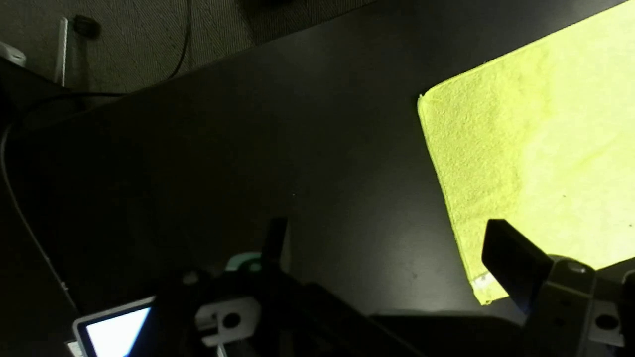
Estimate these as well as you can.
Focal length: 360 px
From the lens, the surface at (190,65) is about 118 cm away.
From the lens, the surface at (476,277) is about 58 cm away.
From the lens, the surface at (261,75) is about 51 cm away.
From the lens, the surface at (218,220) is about 59 cm away.
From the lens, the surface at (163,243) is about 62 cm away.
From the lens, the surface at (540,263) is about 12 cm away.
